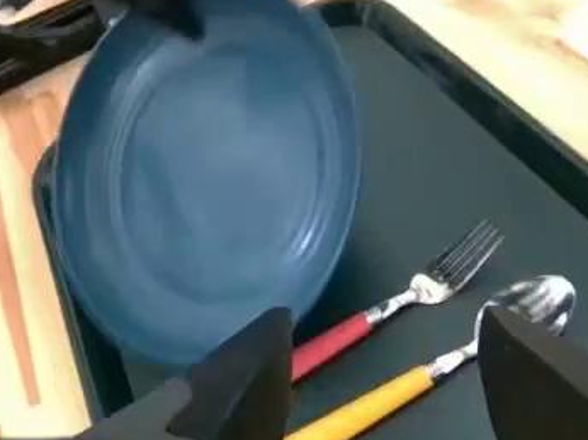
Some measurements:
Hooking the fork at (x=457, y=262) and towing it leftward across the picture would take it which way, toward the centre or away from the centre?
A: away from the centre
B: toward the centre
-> B
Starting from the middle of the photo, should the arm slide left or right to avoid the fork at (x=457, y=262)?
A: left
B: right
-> A
